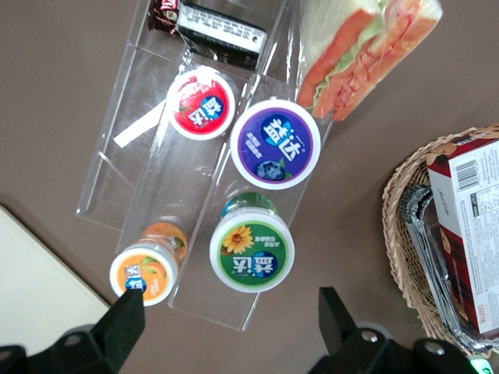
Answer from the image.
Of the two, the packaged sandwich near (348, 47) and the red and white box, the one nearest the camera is the packaged sandwich.
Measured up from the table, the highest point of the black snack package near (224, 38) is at 5.6 inches.
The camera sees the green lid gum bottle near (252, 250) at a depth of 7.5 inches.
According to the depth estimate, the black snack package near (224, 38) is 10.0 inches from the camera.
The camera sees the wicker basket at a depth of 16.5 inches.
